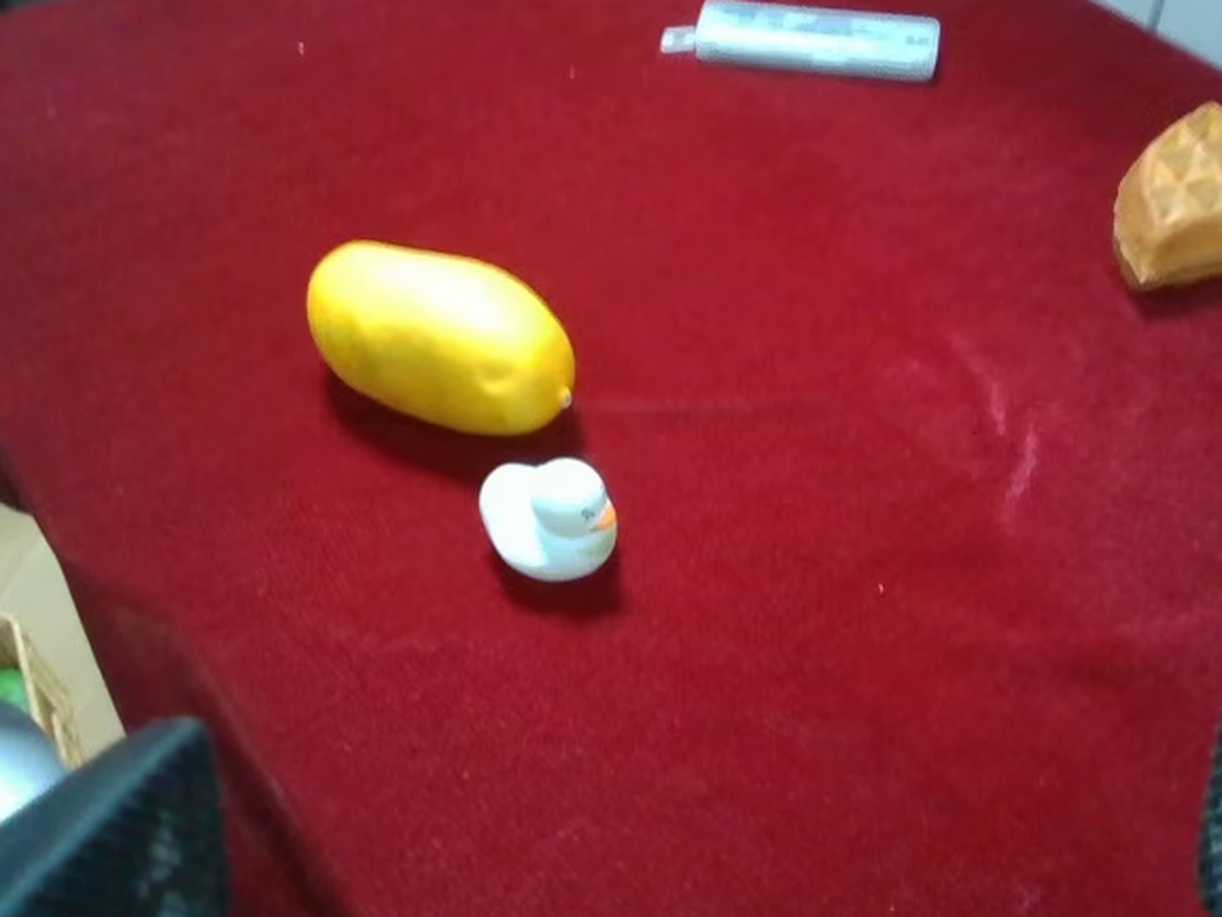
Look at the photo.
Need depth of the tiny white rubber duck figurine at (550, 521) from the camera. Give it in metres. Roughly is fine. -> 0.44 m
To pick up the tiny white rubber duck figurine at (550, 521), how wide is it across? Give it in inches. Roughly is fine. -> 2 in
